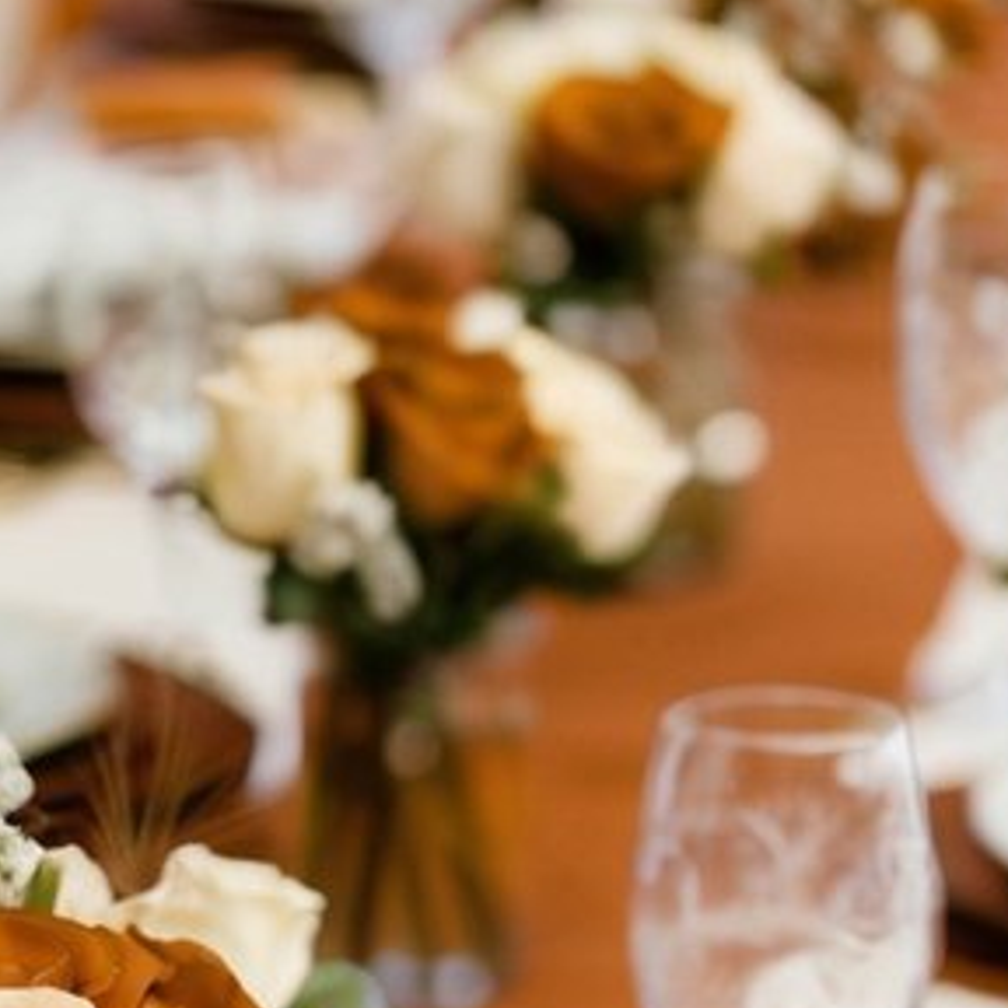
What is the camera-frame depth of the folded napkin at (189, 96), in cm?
381.6
